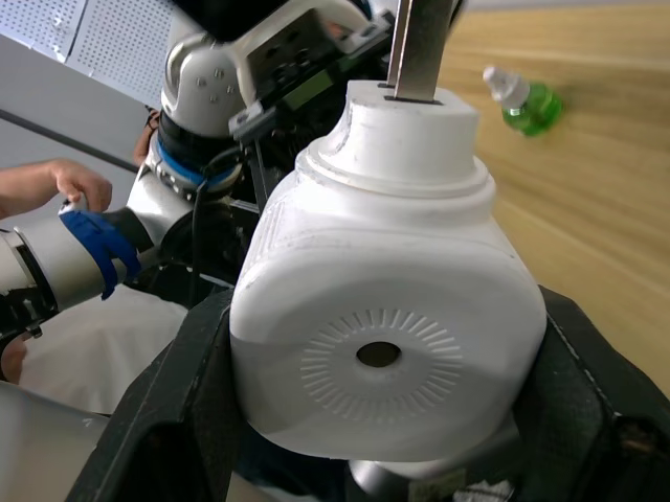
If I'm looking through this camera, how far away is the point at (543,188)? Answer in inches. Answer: 14.3 inches.
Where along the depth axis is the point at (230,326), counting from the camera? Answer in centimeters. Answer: 7.2 centimeters.
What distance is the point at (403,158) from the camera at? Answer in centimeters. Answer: 6.5 centimeters.
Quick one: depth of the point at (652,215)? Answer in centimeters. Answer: 28.1 centimeters.
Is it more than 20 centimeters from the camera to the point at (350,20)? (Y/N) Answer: N.
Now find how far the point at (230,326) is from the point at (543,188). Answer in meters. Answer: 0.362 meters.
